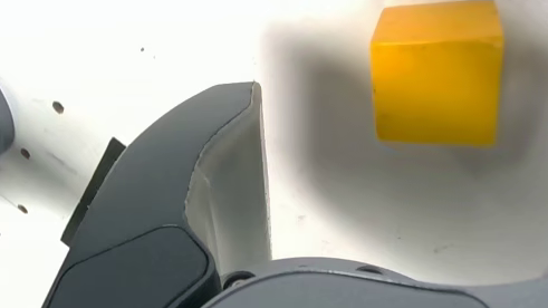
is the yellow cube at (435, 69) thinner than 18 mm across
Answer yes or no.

no

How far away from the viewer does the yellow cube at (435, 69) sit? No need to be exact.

0.14 m

